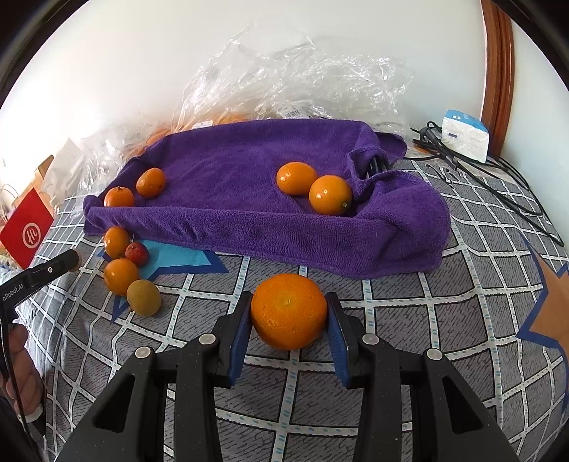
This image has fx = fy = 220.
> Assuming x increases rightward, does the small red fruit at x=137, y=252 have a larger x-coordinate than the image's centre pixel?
no
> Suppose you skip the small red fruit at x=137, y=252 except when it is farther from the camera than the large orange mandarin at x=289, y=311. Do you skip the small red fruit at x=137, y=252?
no
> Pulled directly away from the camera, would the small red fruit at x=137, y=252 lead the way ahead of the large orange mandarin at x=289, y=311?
yes
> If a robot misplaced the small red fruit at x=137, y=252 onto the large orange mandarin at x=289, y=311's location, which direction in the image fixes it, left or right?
left
